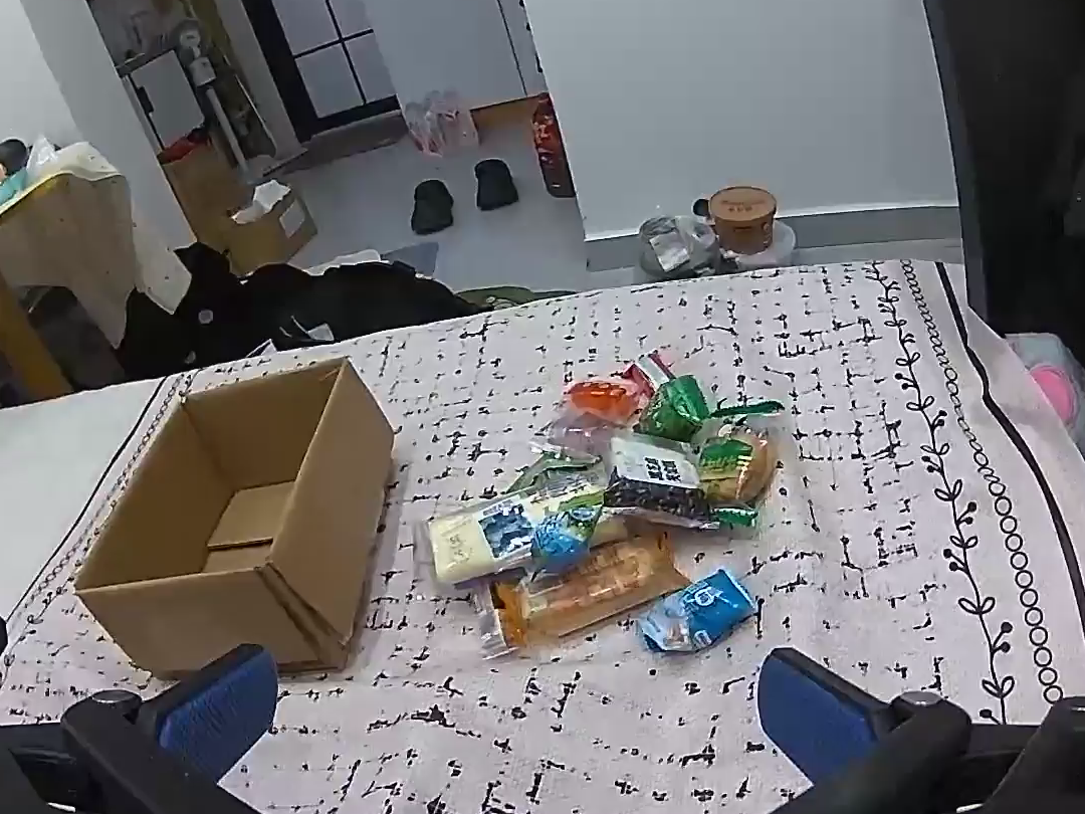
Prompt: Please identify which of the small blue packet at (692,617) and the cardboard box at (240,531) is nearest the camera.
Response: small blue packet

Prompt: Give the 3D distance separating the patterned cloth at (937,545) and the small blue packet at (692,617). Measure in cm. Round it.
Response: 14

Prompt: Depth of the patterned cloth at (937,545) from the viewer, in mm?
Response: 363

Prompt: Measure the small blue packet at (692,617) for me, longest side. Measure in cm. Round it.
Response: 6

